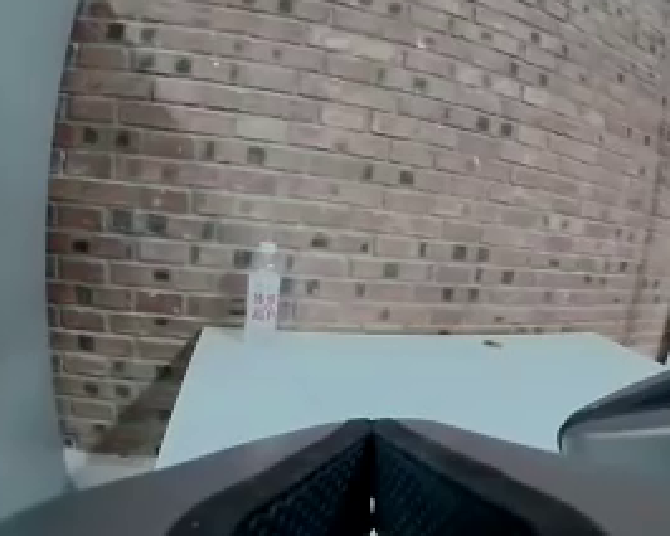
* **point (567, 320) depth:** 1120 mm
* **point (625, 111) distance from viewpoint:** 1010 mm
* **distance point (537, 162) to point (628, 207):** 469 mm
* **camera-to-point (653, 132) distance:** 1062 mm
